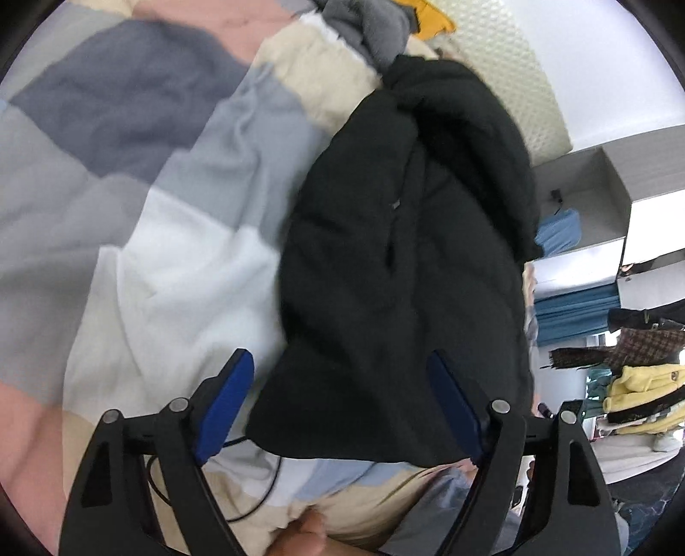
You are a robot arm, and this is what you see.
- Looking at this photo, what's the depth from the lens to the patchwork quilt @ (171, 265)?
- 11.3 centimetres.
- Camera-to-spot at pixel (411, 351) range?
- 14.4 centimetres.
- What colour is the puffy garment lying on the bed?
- Black
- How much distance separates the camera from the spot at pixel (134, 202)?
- 10.4 centimetres.
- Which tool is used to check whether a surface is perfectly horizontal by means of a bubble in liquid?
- A spirit level
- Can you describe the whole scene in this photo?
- A wide-angle view looks down on a bed with a dark garment spread over bedding in a pattern of coloured blocks. Two gripper fingers reach in from the bottom edge, and a hand is partly visible between them. On the right are shelves and a cluttered area with hanging or piled clothes.
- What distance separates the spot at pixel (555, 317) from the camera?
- 165.7 centimetres.
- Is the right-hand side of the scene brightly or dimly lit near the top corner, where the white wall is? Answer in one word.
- Brightly
